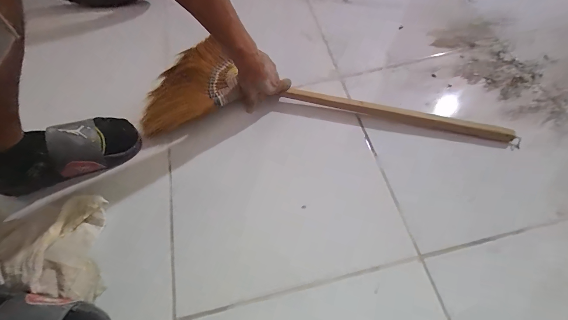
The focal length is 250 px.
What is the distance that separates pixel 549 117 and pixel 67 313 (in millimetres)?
917

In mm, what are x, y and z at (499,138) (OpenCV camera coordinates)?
(418, -41, 485)

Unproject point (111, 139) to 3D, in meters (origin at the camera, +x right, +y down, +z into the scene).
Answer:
(-0.358, -0.043, 0.518)

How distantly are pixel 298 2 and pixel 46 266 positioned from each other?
0.850 meters

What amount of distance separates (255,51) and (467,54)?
50.5 cm

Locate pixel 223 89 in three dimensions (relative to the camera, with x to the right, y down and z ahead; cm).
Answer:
(-12.8, -15.0, 53.3)

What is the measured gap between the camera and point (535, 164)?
0.463 meters

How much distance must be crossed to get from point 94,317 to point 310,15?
2.744 feet

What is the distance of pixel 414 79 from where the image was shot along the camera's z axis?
55.9 cm

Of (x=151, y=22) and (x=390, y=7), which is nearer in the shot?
(x=390, y=7)

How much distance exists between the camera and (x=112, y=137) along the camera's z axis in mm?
518

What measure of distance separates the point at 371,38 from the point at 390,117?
1.360ft

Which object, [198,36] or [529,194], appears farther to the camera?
[198,36]

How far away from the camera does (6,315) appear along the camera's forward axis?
0.336 metres

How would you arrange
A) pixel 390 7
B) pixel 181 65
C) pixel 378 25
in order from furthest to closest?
1. pixel 378 25
2. pixel 390 7
3. pixel 181 65

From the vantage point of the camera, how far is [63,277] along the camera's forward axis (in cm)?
40.7

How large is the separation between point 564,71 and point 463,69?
0.200 metres

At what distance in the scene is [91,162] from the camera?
0.475 m

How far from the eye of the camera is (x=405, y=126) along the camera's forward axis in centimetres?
50.8

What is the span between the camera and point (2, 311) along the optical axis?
0.336 m

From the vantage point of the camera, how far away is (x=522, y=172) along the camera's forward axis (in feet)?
1.528

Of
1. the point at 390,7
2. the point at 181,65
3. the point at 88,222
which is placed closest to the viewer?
the point at 88,222

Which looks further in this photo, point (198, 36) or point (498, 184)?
point (198, 36)
